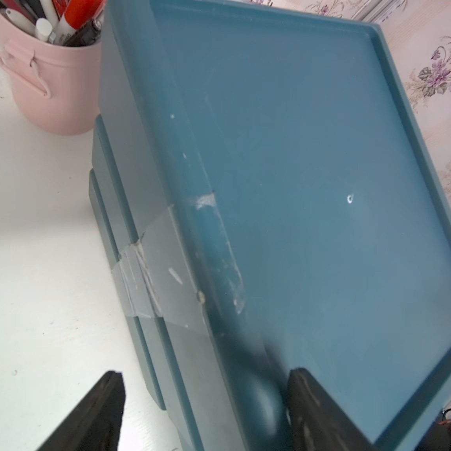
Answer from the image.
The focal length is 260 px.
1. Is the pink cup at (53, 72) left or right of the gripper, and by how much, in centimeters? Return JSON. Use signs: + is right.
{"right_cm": -12.6}
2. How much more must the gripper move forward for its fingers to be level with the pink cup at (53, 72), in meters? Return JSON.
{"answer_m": 0.187}
